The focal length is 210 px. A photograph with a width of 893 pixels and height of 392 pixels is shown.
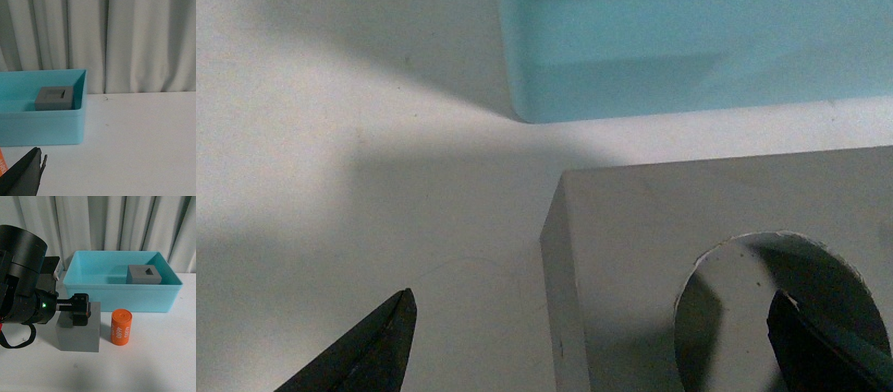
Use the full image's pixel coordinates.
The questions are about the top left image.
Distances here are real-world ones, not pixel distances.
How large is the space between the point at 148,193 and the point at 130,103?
318mm

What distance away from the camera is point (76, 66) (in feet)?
2.10

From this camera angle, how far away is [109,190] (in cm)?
37.8

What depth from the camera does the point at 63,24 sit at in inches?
22.81

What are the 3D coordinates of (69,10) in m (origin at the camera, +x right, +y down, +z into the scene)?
(-0.076, -0.233, 0.548)

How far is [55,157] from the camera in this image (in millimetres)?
456

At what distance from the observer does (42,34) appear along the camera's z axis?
58.5 centimetres

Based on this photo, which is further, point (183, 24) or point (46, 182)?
point (183, 24)

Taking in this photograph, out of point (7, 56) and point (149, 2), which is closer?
point (149, 2)

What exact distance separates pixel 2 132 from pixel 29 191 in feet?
1.37

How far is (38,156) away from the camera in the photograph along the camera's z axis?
0.321ft

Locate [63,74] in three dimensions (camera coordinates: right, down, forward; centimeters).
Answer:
(-10.7, -7.2, 63.4)

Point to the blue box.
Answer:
[12, 129]

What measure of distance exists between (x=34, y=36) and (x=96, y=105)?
27.5 cm

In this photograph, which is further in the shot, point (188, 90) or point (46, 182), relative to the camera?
point (188, 90)

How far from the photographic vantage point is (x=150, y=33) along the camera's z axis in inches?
23.47

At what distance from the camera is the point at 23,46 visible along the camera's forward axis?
60.0cm

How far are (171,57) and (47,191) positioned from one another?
516 millimetres
